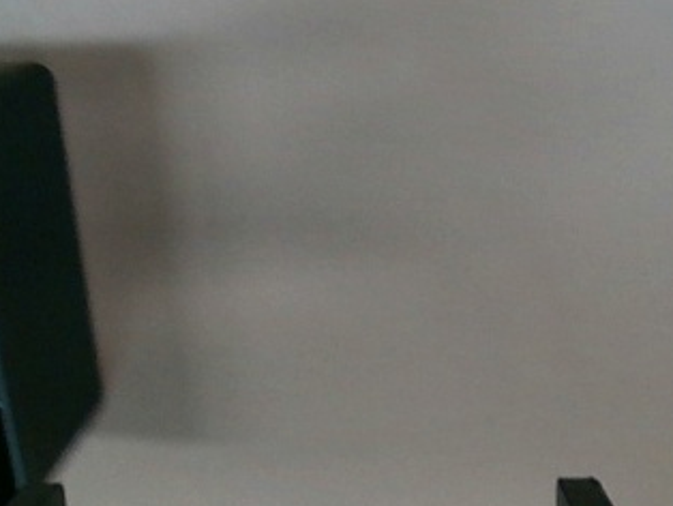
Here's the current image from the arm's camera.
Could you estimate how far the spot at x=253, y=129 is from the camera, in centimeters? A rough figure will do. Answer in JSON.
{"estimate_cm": 45}

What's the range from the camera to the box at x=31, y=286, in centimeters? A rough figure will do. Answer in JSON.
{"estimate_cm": 44}

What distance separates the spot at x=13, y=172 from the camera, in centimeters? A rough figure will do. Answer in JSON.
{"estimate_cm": 42}

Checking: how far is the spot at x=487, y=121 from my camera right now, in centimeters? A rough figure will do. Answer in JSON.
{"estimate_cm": 41}

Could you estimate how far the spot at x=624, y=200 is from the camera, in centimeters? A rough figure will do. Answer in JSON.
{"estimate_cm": 41}

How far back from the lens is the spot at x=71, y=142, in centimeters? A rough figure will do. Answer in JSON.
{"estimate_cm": 47}

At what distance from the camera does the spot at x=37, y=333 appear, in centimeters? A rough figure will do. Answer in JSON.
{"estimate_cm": 44}

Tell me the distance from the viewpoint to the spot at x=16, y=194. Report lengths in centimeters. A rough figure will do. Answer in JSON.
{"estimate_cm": 42}

